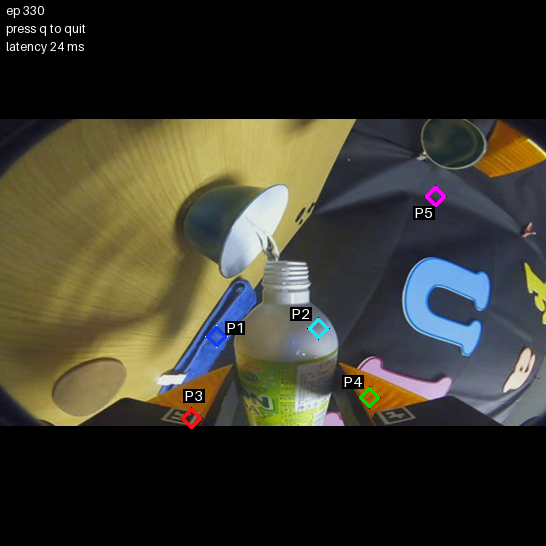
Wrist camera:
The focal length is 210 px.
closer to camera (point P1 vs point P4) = point P4
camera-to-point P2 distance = 110 mm
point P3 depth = 60 mm
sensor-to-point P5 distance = 454 mm
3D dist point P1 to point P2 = 315 mm
